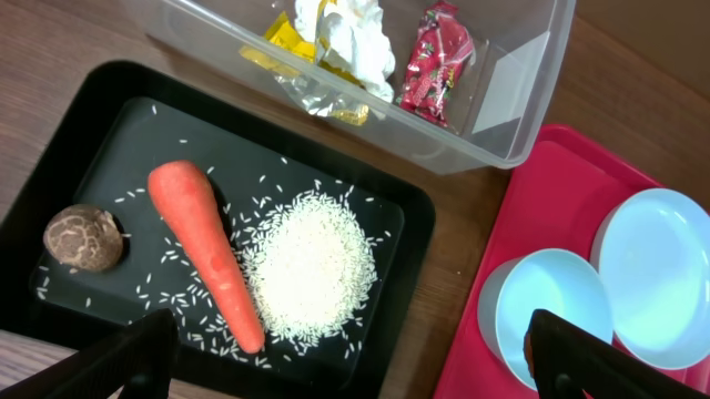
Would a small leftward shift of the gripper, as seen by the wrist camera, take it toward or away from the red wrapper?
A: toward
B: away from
B
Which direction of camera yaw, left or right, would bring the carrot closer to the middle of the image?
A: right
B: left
B
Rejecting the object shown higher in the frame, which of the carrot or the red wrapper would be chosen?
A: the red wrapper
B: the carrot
B
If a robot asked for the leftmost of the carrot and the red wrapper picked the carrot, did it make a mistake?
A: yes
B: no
B
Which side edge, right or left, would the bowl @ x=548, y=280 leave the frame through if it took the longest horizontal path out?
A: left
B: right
A
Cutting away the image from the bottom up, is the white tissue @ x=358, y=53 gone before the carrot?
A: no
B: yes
A
